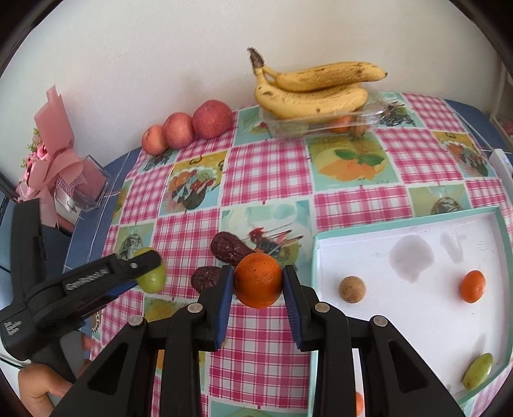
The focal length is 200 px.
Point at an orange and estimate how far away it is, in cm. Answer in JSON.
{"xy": [259, 280], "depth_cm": 10.8}
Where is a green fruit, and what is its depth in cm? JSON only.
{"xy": [152, 283], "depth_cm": 17.0}
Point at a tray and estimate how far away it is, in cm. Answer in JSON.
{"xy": [360, 246], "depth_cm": 18.4}
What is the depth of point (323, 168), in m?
0.236
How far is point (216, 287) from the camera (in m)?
0.094
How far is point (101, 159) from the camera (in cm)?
49.8
